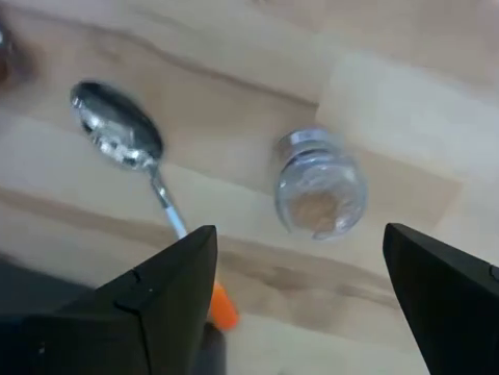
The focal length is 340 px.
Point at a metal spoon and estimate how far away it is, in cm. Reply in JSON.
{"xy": [122, 130], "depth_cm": 16.2}
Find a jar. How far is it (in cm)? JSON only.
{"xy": [322, 186], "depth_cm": 15.4}
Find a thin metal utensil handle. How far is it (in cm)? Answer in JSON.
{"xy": [158, 185], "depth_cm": 19.2}
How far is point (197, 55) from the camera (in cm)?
16.9
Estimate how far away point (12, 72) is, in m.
0.16
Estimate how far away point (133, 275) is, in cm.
7.2
